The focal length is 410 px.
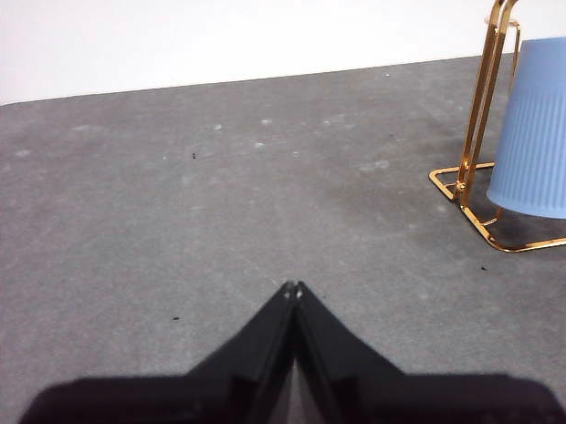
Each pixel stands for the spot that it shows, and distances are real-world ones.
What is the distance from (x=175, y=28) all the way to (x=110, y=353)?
21.15 inches

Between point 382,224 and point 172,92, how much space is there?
1.501 ft

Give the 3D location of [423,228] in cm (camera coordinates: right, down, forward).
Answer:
(11.6, 1.4, 34.1)

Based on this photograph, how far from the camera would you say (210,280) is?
0.307 m

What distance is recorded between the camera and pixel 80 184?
1.431 feet

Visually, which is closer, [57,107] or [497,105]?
[497,105]

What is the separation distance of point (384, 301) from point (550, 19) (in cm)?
72.2

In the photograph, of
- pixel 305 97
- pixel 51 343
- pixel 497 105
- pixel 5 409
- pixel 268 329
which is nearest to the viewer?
pixel 268 329

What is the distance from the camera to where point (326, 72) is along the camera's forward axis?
70.4 centimetres

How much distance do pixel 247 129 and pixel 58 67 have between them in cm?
34.5

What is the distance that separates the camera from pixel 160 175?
0.442 meters

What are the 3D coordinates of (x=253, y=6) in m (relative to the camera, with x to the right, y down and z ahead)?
(-0.046, -0.318, 0.644)

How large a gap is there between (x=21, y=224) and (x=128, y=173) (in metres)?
0.111

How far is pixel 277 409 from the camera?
0.331 ft

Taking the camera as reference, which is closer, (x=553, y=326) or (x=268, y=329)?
(x=268, y=329)

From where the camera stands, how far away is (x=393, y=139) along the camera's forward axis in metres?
0.480

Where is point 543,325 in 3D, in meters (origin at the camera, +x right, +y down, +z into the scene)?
(0.161, 0.070, 0.253)

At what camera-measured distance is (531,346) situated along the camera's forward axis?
242mm

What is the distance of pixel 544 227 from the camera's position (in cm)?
33.0

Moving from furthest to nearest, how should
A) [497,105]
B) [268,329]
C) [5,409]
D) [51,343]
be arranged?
[497,105] → [51,343] → [5,409] → [268,329]

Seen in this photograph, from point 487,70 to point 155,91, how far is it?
52.5 centimetres

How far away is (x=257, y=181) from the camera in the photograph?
0.420m

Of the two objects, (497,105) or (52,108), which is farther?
(52,108)
